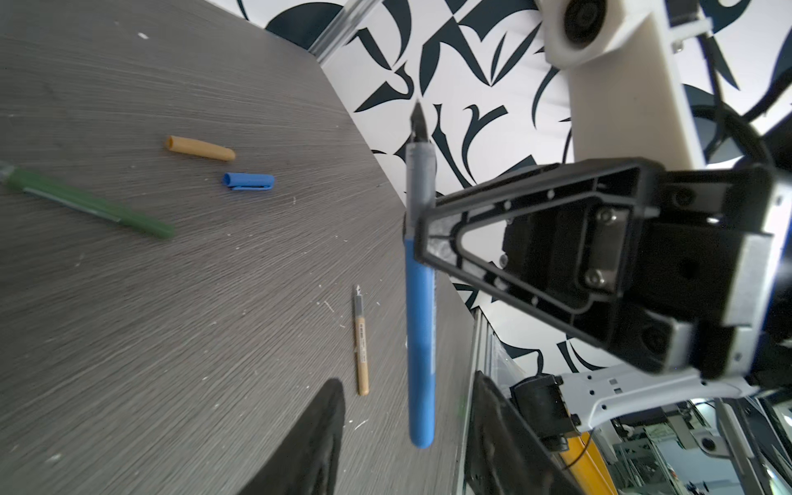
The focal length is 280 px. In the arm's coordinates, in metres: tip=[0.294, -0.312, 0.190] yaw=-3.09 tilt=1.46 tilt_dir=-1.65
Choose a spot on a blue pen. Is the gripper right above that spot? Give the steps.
Blue pen: pixel (420, 342)
Going straight down, the gripper lands: below the image
Error right in the image ~ 0.002 m
Error up in the image ~ 0.019 m
Image right, in the arm's axes = (cos(yaw), sin(yaw)) = (cos(-3.09), sin(-3.09)) = (-0.999, -0.052)
Image up, in the arm's axes = (-sin(yaw), cos(yaw)) = (0.052, -0.999)
Move = error right * image right + error up * image up = 0.002 * (-0.999, -0.052) + 0.019 * (0.052, -0.999) = (-0.001, -0.019) m
New position = tip + move = (0.294, -0.312) + (-0.001, -0.019) = (0.293, -0.331) m
Distance to move = sqrt((-0.001)**2 + (-0.019)**2) = 0.019 m
Lined up (within 0.02 m)? 0.019 < 0.02, so yes
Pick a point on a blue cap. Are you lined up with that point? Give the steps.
Blue cap: pixel (248, 181)
Going straight down, the gripper lands: below the image
Error right in the image ~ -0.080 m
Error up in the image ~ 0.229 m
Image right, in the arm's axes = (cos(yaw), sin(yaw)) = (cos(-3.09), sin(-3.09)) = (-0.999, -0.052)
Image up, in the arm's axes = (-sin(yaw), cos(yaw)) = (0.052, -0.999)
Move = error right * image right + error up * image up = -0.080 * (-0.999, -0.052) + 0.229 * (0.052, -0.999) = (0.092, -0.225) m
New position = tip + move = (0.294, -0.312) + (0.092, -0.225) = (0.386, -0.537) m
Distance to move = sqrt(0.092**2 + (-0.225)**2) = 0.243 m
Lined up (within 0.02 m)? 0.243 >= 0.02, so no
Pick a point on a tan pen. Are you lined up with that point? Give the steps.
Tan pen: pixel (361, 342)
Going straight down, the gripper lands: below the image
Error right in the image ~ 0.113 m
Error up in the image ~ 0.147 m
Image right, in the arm's axes = (cos(yaw), sin(yaw)) = (cos(-3.09), sin(-3.09)) = (-0.999, -0.052)
Image up, in the arm's axes = (-sin(yaw), cos(yaw)) = (0.052, -0.999)
Move = error right * image right + error up * image up = 0.113 * (-0.999, -0.052) + 0.147 * (0.052, -0.999) = (-0.105, -0.153) m
New position = tip + move = (0.294, -0.312) + (-0.105, -0.153) = (0.189, -0.465) m
Distance to move = sqrt((-0.105)**2 + (-0.153)**2) = 0.186 m
Lined up (within 0.02 m)? 0.186 >= 0.02, so no
